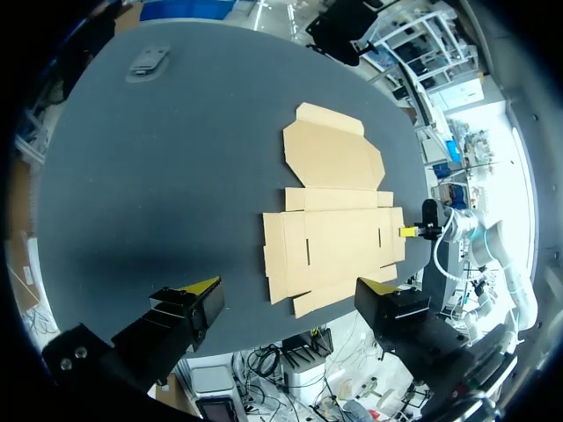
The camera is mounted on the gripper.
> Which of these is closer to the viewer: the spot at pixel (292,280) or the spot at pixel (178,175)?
the spot at pixel (178,175)
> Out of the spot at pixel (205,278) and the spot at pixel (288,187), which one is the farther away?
the spot at pixel (288,187)
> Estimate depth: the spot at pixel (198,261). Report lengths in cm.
22.2 cm
